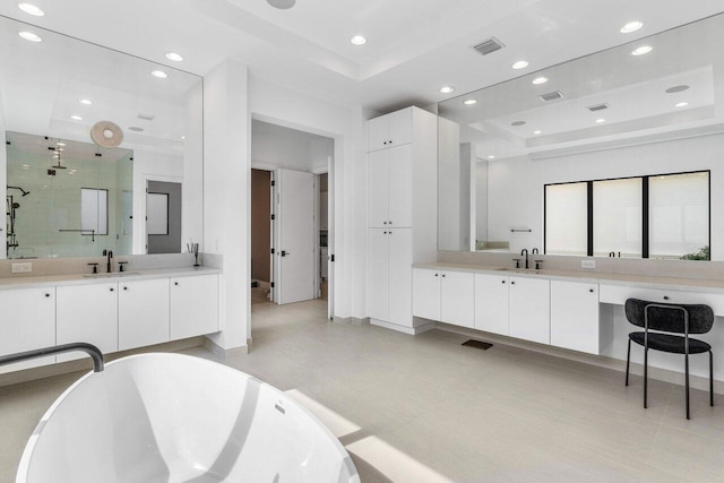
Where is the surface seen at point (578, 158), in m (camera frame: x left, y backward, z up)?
(-2.19, -3.64, 0.84)

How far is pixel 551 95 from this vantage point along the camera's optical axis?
3.83 meters

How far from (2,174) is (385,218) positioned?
146 inches

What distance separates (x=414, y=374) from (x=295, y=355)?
1.23 meters

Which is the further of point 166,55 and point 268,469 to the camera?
point 166,55

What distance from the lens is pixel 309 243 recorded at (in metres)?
6.64

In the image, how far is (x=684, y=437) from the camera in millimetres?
2211

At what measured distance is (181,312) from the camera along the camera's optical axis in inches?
134

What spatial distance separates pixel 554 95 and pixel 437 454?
12.0 ft

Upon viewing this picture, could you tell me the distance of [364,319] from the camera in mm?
4926

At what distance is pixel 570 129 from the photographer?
3705mm

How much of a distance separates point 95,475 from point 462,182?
432 cm

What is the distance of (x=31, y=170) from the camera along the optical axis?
314 centimetres

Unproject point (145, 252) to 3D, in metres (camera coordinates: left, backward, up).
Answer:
(2.26, -3.74, -0.12)

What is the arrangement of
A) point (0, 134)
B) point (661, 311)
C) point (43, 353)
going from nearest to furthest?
point (43, 353) < point (661, 311) < point (0, 134)

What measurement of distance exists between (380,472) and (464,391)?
1.20 metres

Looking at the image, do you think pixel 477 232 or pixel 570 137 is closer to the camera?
pixel 570 137

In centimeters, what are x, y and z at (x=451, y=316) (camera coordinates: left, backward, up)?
(-101, -403, -84)

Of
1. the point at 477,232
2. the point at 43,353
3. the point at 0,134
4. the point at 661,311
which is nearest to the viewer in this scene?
the point at 43,353

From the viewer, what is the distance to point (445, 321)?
4082 mm

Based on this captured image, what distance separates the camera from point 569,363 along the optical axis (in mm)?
3451

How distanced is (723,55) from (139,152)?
527 cm

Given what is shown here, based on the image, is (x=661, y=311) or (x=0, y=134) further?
(x=0, y=134)
